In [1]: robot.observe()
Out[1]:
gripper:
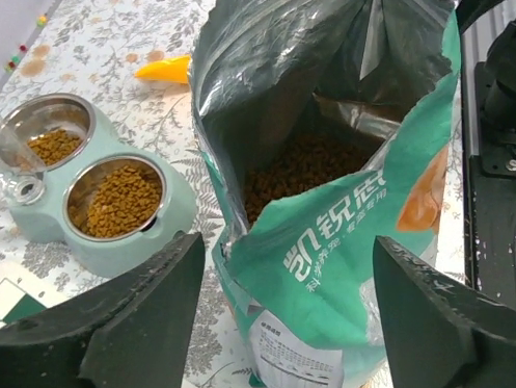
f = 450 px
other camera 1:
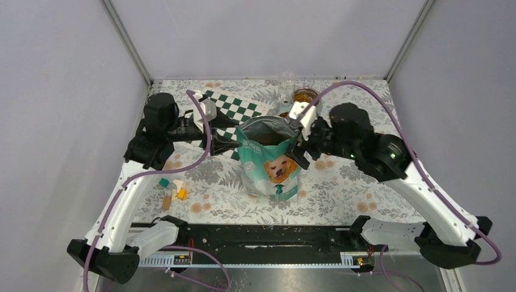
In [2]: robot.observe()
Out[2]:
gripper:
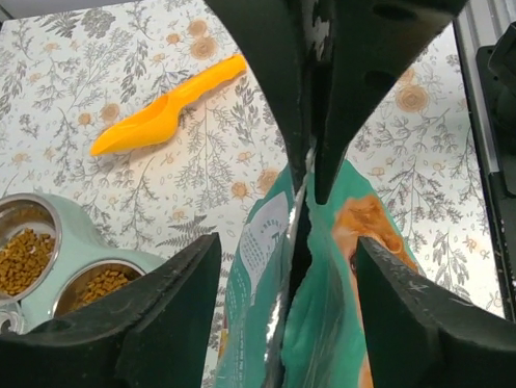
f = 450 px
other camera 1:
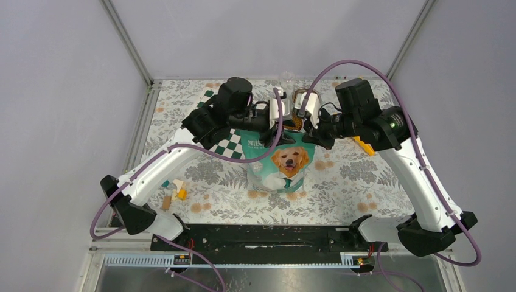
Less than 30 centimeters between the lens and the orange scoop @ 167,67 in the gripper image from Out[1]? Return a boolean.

false

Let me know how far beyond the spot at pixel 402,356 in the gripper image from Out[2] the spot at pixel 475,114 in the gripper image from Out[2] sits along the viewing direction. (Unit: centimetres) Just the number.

45.1

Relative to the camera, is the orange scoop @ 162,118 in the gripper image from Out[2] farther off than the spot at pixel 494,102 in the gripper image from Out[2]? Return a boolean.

true

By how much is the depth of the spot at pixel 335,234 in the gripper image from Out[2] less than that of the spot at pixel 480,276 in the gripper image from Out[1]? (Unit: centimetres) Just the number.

27.9

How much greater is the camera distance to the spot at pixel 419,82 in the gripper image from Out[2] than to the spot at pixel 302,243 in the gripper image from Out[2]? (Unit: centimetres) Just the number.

39.0

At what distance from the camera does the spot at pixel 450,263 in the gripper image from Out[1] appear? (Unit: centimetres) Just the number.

49.2

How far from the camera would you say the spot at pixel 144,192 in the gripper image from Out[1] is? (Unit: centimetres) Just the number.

56.1

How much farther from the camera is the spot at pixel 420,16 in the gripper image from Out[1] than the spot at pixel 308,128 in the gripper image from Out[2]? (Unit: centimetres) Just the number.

7.8

